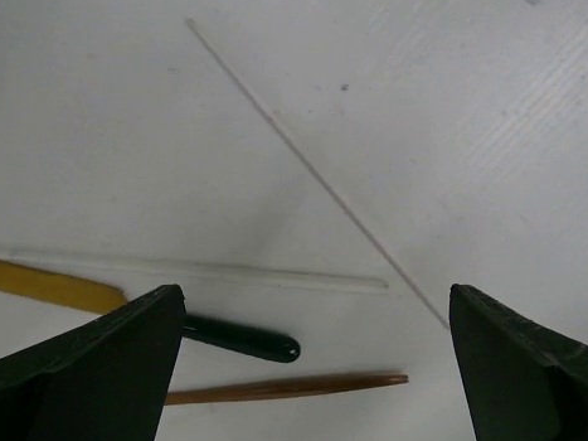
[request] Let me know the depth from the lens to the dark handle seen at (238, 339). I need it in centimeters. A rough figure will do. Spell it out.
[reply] twenty-five centimetres
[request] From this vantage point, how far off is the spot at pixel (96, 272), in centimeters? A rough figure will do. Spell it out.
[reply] twenty-five centimetres
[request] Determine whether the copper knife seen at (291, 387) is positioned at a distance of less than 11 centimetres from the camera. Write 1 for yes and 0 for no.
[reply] 0
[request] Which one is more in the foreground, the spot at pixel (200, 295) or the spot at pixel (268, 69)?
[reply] the spot at pixel (268, 69)
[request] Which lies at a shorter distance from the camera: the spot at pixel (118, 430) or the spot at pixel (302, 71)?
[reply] the spot at pixel (118, 430)
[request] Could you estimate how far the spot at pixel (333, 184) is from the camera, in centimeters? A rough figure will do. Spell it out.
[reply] twenty-three centimetres
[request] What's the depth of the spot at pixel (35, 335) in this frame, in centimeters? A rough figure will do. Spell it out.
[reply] twenty-six centimetres
